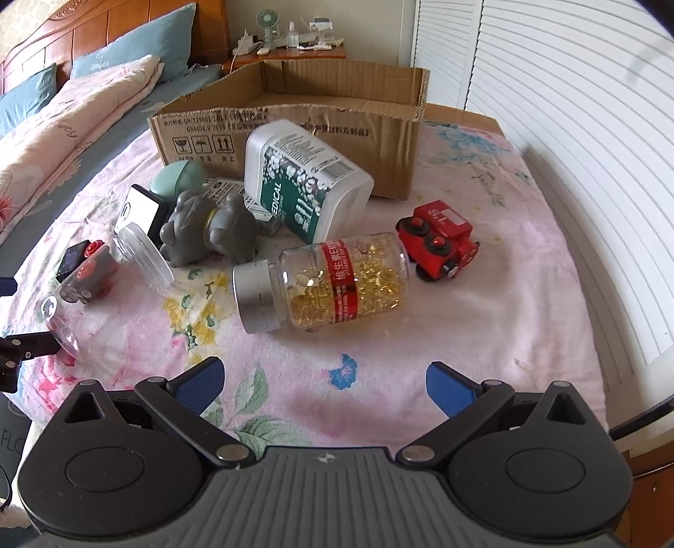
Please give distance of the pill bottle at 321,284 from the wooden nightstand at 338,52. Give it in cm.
I'd say 121.6 centimetres.

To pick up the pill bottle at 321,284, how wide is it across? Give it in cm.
I'd put it at 4.3 centimetres.

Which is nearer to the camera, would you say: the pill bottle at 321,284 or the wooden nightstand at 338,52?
The pill bottle, by the look of it.

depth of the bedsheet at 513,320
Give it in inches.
Maybe 7.2 inches.

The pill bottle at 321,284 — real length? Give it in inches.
It's 3.6 inches long.

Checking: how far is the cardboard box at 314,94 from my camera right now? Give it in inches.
16.2 inches from the camera.

